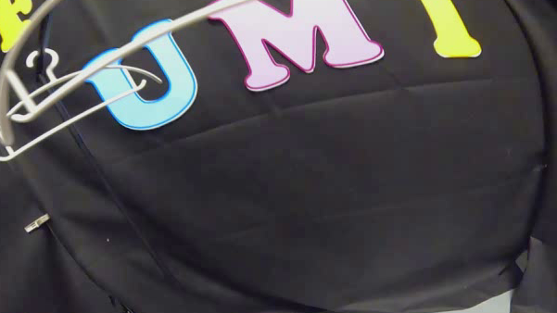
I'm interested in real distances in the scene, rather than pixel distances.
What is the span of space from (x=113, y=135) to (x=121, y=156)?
7.6cm

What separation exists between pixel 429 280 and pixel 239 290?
2.194 feet

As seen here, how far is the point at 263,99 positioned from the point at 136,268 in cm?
83.0

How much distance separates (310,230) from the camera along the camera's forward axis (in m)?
0.794

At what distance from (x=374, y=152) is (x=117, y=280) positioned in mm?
997

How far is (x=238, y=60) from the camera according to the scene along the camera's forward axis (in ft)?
2.154

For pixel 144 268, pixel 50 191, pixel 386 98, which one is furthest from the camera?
pixel 144 268

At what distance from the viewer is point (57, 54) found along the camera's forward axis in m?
0.643

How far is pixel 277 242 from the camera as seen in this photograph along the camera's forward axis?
32.27 inches

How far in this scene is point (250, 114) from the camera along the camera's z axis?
27.53 inches

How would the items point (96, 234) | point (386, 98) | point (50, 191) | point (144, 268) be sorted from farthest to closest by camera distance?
point (144, 268), point (96, 234), point (50, 191), point (386, 98)

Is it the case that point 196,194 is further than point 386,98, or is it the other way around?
point 196,194

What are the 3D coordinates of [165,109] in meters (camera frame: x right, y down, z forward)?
(-0.275, -0.144, 0.710)

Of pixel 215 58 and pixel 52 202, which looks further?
pixel 52 202

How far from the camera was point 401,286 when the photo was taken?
0.834 metres

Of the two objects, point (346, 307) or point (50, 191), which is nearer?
point (50, 191)

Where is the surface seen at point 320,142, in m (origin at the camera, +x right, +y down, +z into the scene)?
(0.100, -0.041, 0.705)

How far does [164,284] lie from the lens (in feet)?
3.314

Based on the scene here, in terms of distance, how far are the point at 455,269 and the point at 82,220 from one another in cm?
126.5

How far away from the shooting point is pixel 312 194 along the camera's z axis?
0.756 m

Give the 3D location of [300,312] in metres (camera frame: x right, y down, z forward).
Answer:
(0.119, 0.676, 1.016)

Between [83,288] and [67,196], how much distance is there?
1.341 feet

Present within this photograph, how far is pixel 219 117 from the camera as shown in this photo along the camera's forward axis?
708 mm
